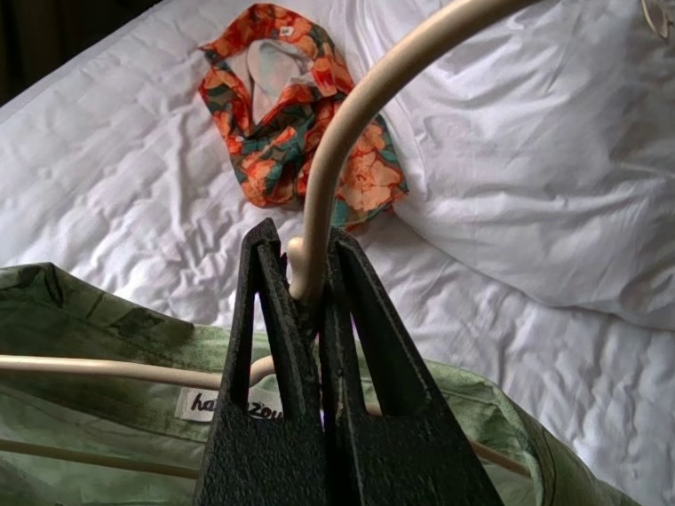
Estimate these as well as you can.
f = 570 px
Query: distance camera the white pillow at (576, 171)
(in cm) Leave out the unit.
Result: 80.8
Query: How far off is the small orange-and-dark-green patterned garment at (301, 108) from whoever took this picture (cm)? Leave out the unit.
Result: 83.3
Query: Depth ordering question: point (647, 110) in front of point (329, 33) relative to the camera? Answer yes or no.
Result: Yes.
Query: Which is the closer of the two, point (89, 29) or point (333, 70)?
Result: point (333, 70)
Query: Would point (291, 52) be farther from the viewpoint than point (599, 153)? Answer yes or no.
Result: Yes.
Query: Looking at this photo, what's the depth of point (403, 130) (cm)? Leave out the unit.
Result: 86.9
